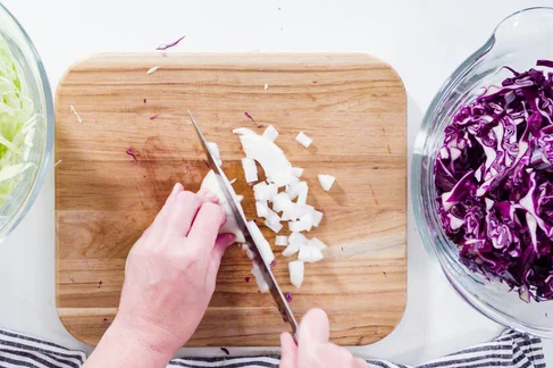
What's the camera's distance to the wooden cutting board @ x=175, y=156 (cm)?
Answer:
82.8 cm.
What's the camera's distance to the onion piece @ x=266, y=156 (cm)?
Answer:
81.9 cm.
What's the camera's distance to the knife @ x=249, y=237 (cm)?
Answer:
80.7 cm.
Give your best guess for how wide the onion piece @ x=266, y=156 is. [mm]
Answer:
21 mm.
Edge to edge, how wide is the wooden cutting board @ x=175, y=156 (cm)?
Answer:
25.6 cm.
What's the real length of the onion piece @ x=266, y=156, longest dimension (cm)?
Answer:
5.6 cm.
